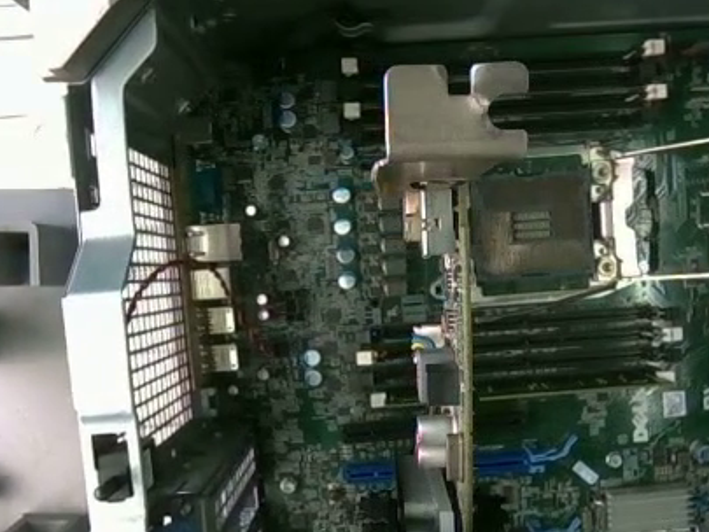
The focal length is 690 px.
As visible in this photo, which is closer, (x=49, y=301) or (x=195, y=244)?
(x=195, y=244)

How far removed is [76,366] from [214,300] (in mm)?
135

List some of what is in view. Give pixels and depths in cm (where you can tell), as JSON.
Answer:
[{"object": "gpu", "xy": [459, 398]}, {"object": "open processor socket", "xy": [536, 221], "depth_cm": 33.5}]

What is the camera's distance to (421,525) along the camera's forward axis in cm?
13.2

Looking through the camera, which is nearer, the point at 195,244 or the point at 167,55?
the point at 167,55

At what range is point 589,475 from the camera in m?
0.335

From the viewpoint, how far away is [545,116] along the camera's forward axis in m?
0.335

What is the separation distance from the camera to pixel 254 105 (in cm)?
34.3

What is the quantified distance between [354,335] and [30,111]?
20.2cm

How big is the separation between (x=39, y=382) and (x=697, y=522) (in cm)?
34.6

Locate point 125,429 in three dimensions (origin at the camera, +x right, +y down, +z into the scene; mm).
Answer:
(-64, 46, 194)

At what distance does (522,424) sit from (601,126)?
151mm

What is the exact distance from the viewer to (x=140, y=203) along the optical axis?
267 mm

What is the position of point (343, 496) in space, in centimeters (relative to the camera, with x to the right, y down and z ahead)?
(-0.5, 11.6, 34.0)

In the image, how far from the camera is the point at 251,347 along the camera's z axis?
337mm

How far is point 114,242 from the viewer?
8.17 inches

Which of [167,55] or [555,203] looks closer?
[167,55]

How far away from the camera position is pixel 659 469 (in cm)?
33.4
